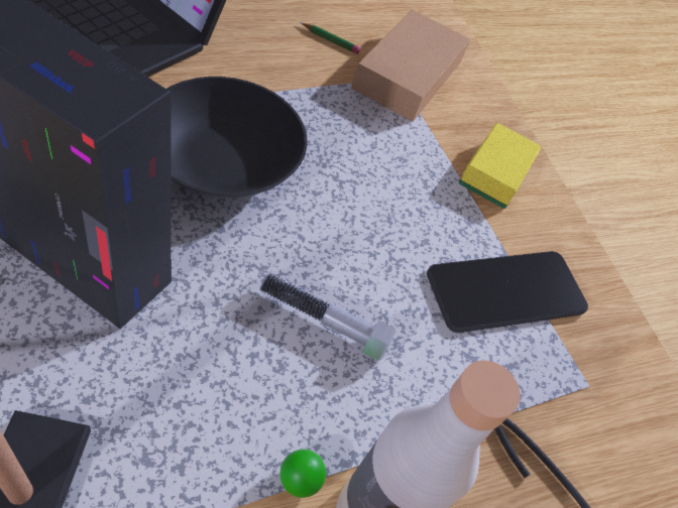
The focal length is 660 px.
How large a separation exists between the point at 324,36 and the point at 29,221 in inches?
18.26

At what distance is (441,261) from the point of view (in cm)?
66.0

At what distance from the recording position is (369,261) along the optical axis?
2.105ft

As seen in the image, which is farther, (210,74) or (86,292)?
(210,74)

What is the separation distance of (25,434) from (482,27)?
7.641ft

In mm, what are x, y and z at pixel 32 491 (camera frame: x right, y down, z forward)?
(-210, 163, 448)

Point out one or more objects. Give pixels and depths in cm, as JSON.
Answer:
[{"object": "sponge", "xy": [499, 165], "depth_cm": 71.4}, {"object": "box", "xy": [55, 145], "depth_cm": 40.2}, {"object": "bolt", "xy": [332, 315], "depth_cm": 56.8}, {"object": "bottle", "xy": [434, 445], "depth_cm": 35.4}]

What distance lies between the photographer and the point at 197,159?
66.7 cm

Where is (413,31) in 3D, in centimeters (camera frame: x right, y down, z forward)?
(9.1, -27.5, 81.5)

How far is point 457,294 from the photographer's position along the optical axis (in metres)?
0.629

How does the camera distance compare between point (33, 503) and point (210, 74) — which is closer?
point (33, 503)

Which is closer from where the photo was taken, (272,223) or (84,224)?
(84,224)

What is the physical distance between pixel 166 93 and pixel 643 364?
19.89 inches

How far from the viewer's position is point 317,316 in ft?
1.891

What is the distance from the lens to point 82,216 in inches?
17.57

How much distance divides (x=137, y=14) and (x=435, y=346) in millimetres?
515

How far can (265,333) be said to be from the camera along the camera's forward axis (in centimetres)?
57.3

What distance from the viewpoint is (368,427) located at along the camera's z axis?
541mm
